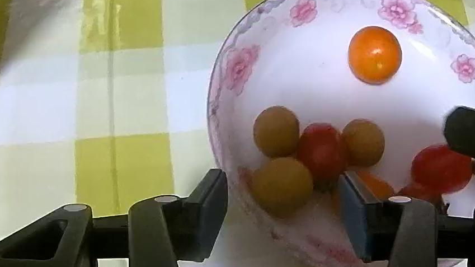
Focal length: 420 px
Looking at the brown longan located at (x=281, y=186), how wide is it (centimeters)?
2.8 cm.
What width must the gripper clear to close on the small orange fruit located at (x=375, y=50) (centimeters)?
3.2 cm.
Please determine how far apart the brown longan located at (x=281, y=186) and the small orange fruit located at (x=375, y=50) are. [centimeters]
10.2 cm.
How far off is the brown longan located at (x=281, y=186) from whoever took this picture (centimeters)?
18.7 cm.
